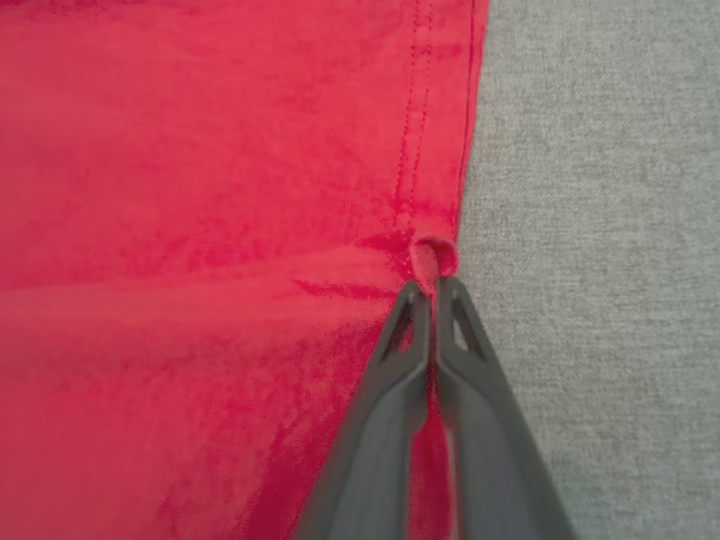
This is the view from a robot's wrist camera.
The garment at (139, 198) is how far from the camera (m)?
0.139
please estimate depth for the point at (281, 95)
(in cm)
14.3
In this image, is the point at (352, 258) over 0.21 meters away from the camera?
No.
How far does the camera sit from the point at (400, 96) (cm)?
13.6
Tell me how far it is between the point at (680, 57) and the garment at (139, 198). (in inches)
6.6
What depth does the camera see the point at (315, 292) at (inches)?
4.8
